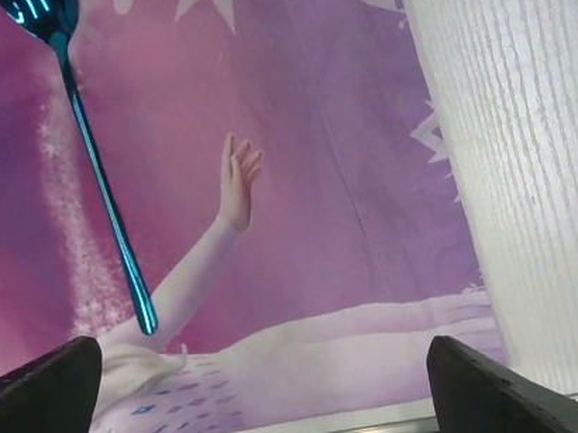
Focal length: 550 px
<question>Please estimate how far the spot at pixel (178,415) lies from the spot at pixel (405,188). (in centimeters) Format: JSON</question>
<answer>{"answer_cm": 19}</answer>
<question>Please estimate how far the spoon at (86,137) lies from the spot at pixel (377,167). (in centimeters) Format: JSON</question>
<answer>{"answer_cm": 14}</answer>
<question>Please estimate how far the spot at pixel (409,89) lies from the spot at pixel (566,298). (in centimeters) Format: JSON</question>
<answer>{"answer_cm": 13}</answer>
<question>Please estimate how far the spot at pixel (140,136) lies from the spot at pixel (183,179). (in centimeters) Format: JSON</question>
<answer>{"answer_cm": 3}</answer>
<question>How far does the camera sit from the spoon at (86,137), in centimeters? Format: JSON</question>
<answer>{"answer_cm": 27}</answer>
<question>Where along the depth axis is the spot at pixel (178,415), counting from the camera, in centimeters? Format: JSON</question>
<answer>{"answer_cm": 32}</answer>
